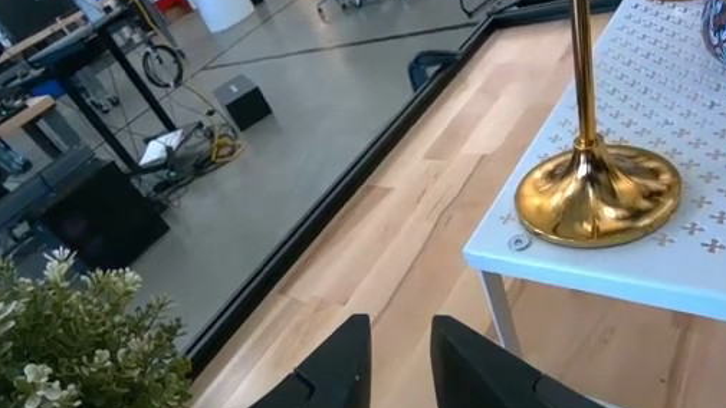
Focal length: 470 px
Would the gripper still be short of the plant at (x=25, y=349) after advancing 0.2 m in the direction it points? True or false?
False.

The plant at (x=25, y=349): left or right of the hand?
left

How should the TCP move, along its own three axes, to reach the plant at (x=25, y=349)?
Left 0.195 m; down 0.082 m; forward 0.124 m.

